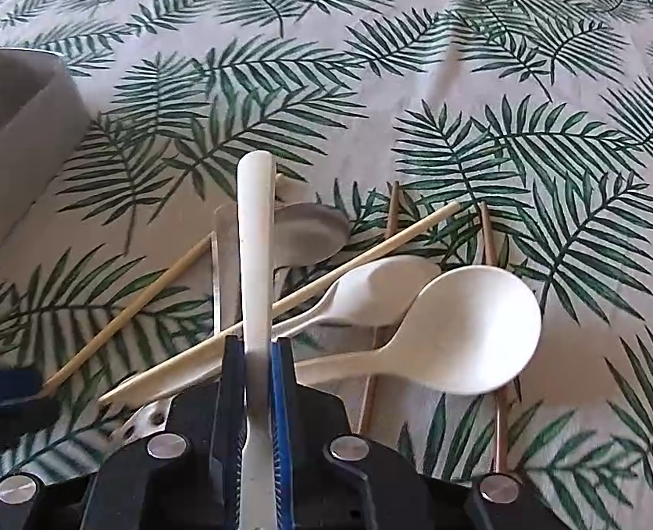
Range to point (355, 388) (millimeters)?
201 millimeters
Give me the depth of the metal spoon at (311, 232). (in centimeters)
24.0 centimeters
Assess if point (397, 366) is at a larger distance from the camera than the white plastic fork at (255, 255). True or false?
True
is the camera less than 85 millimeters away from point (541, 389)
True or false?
False
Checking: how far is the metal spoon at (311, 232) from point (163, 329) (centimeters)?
8.6 centimeters
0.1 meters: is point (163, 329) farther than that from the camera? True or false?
True
